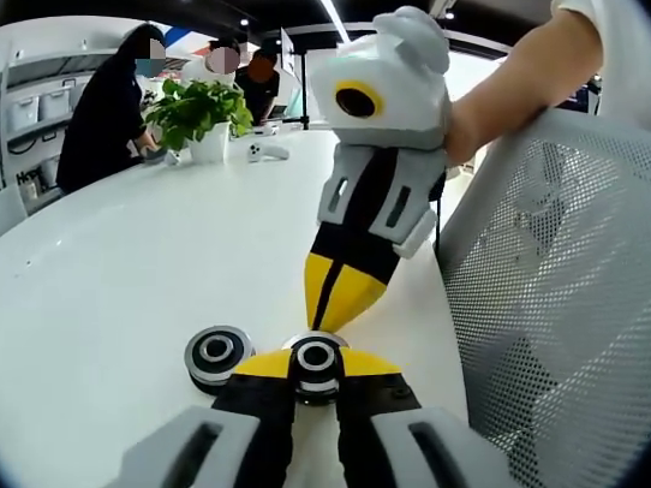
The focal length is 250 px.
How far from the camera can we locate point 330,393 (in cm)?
11.2

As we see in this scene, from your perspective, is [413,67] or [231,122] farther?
[231,122]

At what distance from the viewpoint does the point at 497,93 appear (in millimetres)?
169

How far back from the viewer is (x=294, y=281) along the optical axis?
0.211m

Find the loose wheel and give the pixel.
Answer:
(219, 355)

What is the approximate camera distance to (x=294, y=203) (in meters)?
0.379

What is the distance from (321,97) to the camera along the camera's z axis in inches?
5.01

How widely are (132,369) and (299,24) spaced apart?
5.403 m

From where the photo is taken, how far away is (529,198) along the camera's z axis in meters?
0.168

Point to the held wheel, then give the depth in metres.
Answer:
(315, 358), 0.128 metres

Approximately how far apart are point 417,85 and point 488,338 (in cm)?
17.8

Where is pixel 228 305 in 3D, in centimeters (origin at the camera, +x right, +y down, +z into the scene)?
(-7.5, 4.8, 18.3)

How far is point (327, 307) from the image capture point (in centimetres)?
14.2

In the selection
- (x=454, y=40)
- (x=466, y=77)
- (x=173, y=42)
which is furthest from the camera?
(x=466, y=77)

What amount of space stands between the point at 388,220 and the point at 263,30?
18.202ft

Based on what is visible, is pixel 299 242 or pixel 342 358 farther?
pixel 299 242

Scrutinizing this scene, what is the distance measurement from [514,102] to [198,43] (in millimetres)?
4445

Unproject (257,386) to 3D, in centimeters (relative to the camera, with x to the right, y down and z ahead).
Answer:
(-2.3, 4.9, 7.5)

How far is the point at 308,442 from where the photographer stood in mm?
95
